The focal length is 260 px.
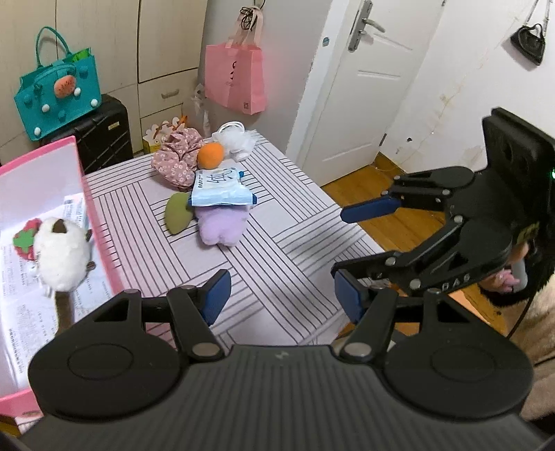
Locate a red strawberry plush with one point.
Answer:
[24,239]

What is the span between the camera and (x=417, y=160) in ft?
5.106

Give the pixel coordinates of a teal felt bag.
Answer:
(57,97)

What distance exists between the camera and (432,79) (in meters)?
1.230

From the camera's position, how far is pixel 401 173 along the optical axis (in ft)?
5.498

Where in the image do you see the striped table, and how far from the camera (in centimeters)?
[284, 222], 38.9 centimeters

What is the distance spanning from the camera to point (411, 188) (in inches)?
8.46

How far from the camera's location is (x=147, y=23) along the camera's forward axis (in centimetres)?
73.3

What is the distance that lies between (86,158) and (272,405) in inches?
38.89

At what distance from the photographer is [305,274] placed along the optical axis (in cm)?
33.6

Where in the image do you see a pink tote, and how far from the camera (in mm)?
(234, 80), 919 mm

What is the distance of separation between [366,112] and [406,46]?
0.437 m

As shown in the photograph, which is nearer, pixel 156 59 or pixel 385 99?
pixel 156 59

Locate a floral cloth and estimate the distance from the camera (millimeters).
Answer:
(177,160), 365 millimeters

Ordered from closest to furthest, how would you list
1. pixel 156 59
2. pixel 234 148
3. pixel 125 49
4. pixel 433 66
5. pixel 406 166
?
pixel 234 148
pixel 125 49
pixel 156 59
pixel 433 66
pixel 406 166

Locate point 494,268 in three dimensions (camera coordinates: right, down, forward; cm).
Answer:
(13.2, 3.3, 11.7)

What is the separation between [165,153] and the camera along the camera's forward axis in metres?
0.352

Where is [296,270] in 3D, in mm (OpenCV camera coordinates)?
(22, 74, 338)

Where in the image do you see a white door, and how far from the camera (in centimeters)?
(361, 87), 102.7 centimeters

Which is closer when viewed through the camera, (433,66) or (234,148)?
(234,148)

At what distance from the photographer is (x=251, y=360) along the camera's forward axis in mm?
54

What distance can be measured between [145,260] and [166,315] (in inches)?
9.35

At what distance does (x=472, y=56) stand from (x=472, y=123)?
1.368 ft
